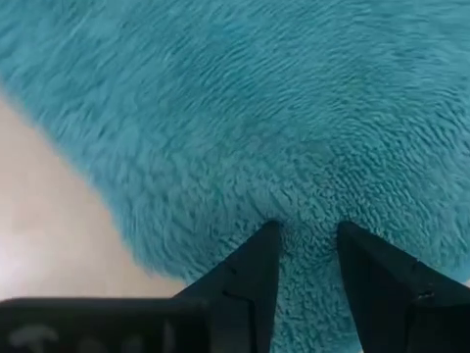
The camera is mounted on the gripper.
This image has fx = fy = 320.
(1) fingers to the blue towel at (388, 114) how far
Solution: Approximately 47 mm.
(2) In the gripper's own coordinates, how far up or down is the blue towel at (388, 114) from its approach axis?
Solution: Up: 39 mm.
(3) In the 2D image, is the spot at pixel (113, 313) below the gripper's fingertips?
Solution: Yes.
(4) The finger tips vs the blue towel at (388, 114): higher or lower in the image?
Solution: Lower.
